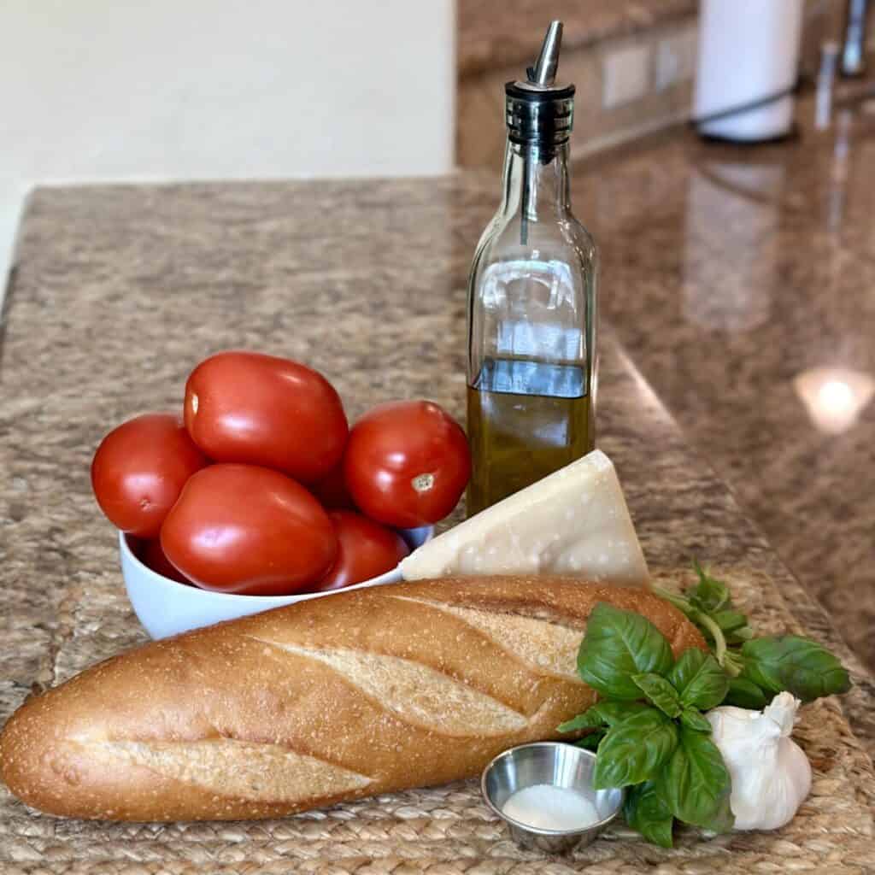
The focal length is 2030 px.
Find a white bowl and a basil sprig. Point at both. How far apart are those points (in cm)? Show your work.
White bowl: pixel (208, 605), depth: about 98.9 cm
Basil sprig: pixel (678, 698), depth: about 91.7 cm
Difference in the image plane: about 22.4 cm
Depth difference = 98.9 - 91.7 = 7.2 cm
Total distance = sqrt(difference in the image plane^2 + depth difference^2) = sqrt(22.4^2 + 7.2^2) = 23.5 cm
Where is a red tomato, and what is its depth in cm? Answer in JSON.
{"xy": [249, 531], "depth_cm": 97.2}
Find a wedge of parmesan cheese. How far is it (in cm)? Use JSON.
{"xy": [544, 532], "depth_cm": 100.7}
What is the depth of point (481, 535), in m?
0.998
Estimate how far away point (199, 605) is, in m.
0.991
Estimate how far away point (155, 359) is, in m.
1.474
